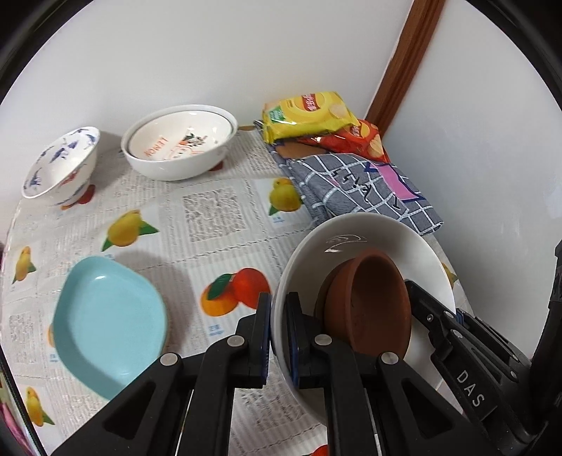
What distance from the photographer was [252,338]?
0.080 meters

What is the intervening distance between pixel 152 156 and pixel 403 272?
39.8 cm

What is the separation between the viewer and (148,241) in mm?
250

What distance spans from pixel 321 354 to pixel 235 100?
0.476 metres

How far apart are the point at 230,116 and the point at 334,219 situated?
12.62 inches

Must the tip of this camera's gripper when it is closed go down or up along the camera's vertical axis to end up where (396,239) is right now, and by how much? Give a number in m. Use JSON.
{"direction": "up", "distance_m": 0.038}

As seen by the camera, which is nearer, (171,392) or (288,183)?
(171,392)

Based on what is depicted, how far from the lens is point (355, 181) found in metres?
0.339

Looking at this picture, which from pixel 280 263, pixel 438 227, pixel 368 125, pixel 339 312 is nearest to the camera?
pixel 339 312

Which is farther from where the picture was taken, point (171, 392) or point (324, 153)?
point (324, 153)

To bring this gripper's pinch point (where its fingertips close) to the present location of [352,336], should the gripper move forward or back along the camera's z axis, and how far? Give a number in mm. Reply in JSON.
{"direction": "back", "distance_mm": 46}

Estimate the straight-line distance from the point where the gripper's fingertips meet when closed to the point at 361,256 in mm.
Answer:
58

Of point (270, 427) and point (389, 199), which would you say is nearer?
point (270, 427)

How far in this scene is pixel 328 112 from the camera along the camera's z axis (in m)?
0.346

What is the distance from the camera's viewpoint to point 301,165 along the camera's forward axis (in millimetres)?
316

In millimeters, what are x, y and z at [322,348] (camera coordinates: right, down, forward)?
(17, 38, 72)

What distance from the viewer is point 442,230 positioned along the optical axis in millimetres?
459

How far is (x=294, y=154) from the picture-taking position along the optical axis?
0.388 meters

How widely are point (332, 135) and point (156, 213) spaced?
0.358m

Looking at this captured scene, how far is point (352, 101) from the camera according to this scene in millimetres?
481

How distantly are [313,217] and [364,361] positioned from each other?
268 mm

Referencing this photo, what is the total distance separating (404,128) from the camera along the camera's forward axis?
474 mm

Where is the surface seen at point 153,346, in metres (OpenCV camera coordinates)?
(-0.128, 0.106, 0.179)

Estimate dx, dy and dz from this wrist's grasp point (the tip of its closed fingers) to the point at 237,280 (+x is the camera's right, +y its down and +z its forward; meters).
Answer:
(-0.047, 0.008, 0.122)

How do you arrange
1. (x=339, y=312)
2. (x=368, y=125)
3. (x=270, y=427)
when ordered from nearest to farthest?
(x=339, y=312) → (x=270, y=427) → (x=368, y=125)

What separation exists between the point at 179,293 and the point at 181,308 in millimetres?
18

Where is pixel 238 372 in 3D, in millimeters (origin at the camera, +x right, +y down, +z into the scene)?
(-14, 45, 65)
